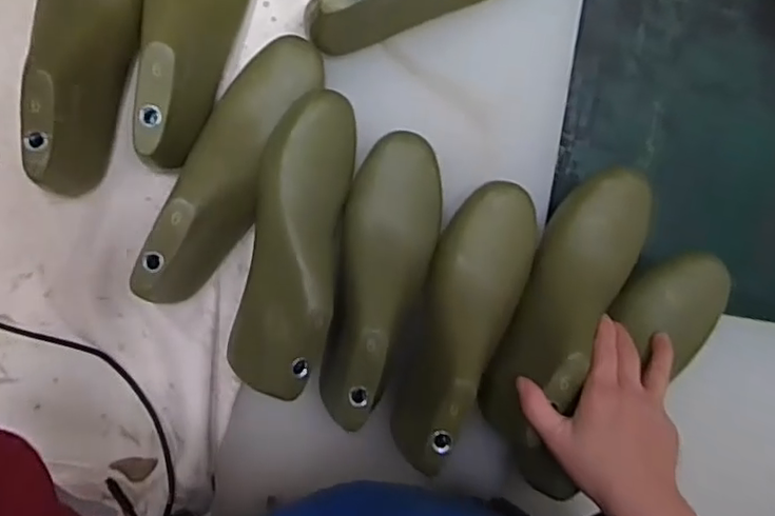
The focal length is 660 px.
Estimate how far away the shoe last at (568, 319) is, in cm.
51.1
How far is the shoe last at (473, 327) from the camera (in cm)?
50.6
